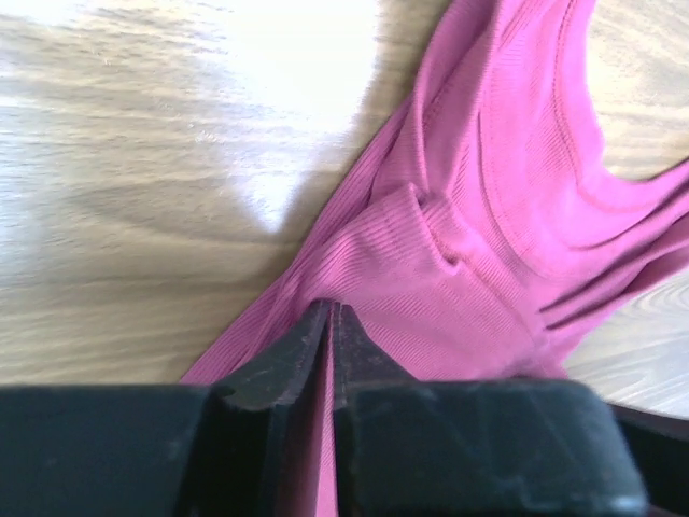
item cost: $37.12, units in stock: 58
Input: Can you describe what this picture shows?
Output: A dark two-fingered gripper is over a crumpled pink garment lying on a wood-grain surface.
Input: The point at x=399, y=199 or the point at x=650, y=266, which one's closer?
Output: The point at x=399, y=199.
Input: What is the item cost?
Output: $37.12
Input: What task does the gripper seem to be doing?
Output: It seems to be handling a piece of clothing, perhaps to pick it up or fold it.
